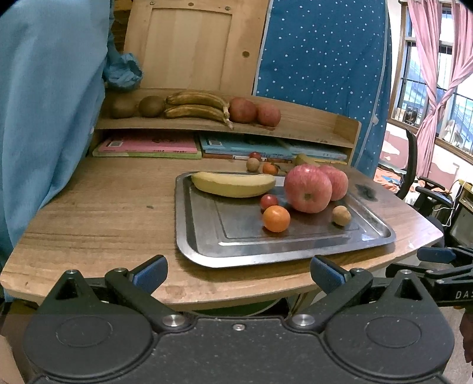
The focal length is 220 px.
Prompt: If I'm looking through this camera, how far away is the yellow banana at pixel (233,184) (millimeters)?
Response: 300 mm

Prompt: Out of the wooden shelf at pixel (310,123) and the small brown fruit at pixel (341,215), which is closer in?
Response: The small brown fruit

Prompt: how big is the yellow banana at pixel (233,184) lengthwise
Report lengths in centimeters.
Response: 11.9 cm

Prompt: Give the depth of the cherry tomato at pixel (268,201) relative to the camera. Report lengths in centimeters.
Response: 28.8 cm

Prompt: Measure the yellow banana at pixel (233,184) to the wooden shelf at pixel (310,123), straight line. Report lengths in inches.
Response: 17.4 in

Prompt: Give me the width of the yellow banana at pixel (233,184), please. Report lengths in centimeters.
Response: 3.4 cm

